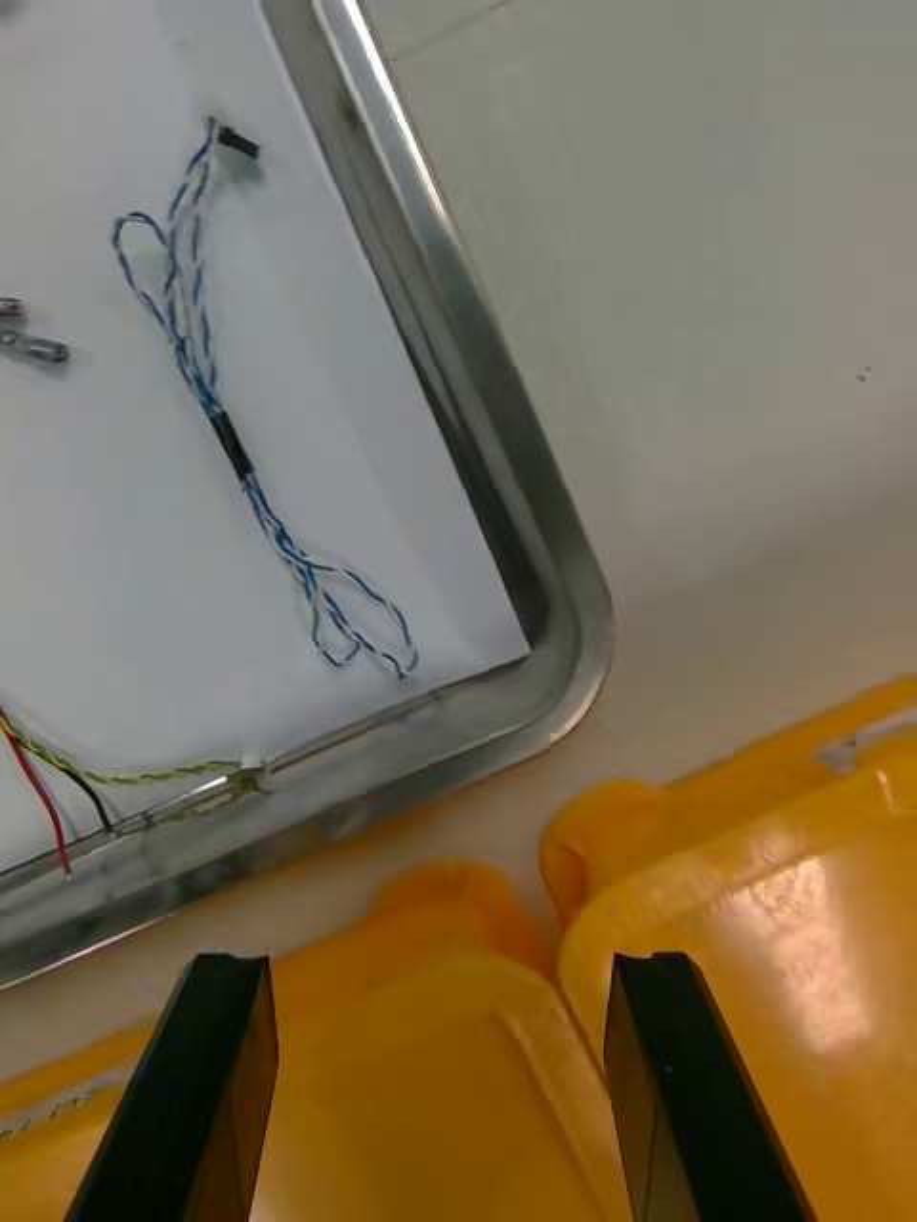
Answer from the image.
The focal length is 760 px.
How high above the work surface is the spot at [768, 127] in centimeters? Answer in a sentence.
It's 0.0 cm up.
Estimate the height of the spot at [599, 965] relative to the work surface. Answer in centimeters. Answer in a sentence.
It's 6.8 cm up.
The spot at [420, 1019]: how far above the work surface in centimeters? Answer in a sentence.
Its height is 6.7 cm.
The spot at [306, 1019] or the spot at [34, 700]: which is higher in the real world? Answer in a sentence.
The spot at [306, 1019] is higher.
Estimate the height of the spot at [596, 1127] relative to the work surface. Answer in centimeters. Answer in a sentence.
Its height is 6.8 cm.
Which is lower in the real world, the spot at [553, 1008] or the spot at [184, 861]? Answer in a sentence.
It's the spot at [184, 861].
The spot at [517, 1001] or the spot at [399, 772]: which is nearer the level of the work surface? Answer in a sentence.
The spot at [399, 772] is lower.
